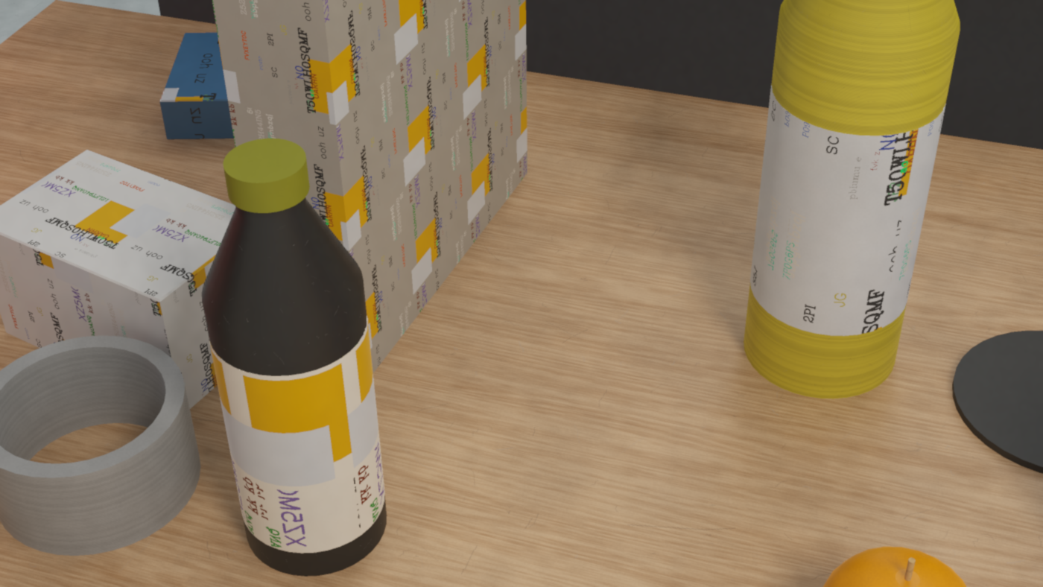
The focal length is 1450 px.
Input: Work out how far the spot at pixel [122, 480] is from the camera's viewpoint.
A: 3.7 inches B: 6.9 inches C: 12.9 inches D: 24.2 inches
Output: D: 24.2 inches
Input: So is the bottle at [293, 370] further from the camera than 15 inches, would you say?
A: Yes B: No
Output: A: Yes
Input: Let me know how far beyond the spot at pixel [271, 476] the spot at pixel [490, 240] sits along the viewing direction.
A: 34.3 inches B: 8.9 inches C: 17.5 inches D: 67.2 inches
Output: B: 8.9 inches
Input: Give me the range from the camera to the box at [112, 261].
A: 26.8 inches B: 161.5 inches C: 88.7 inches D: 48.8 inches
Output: A: 26.8 inches
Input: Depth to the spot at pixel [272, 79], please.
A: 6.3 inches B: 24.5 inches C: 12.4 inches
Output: B: 24.5 inches
